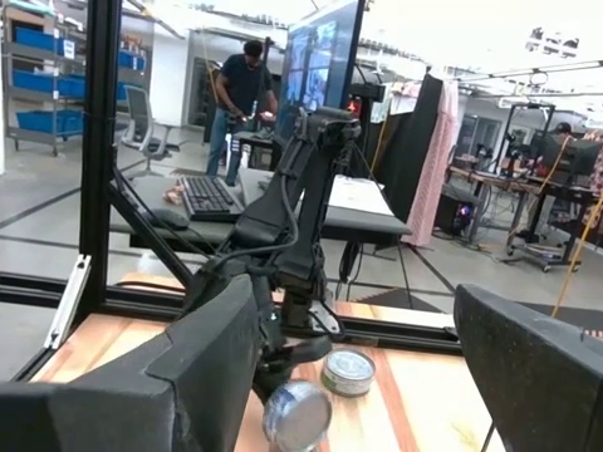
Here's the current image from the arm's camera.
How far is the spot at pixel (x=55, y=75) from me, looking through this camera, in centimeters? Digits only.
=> 486
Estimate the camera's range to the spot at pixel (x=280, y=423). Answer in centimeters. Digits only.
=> 47
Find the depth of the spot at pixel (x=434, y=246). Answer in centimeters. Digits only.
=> 473
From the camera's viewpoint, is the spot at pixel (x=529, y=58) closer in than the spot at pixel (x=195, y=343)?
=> no
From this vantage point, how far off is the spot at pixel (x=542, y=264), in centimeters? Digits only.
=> 472
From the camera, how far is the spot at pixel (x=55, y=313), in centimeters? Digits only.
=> 68
